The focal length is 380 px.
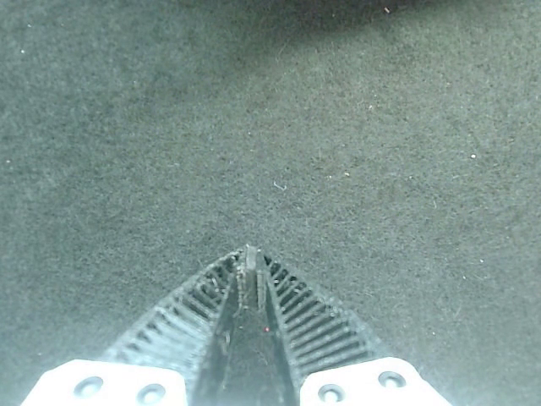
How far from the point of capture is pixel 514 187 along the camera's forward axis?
14.2 centimetres

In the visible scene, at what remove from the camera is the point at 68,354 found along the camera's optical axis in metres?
0.144

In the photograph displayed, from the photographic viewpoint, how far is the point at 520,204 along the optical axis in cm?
14.1

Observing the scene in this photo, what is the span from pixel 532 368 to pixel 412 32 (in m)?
0.131

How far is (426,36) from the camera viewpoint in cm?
14.8

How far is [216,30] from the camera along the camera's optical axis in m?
0.153

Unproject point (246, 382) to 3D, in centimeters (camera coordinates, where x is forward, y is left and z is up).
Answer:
(12.9, 0.7, -6.2)

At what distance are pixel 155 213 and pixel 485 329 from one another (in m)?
0.128

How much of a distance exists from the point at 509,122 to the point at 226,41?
112 millimetres

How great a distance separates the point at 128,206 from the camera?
0.486 feet

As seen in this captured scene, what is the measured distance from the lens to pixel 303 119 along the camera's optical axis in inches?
5.82

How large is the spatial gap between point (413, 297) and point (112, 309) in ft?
0.366

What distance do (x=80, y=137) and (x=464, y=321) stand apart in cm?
16.0

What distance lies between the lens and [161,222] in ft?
0.482

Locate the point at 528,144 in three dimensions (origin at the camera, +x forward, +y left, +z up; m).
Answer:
(0.143, -0.097, 0.020)

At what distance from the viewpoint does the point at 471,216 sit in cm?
14.2

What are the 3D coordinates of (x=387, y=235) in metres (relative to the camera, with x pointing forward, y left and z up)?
(0.143, -0.045, -0.014)

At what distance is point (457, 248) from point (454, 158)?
3.3 centimetres
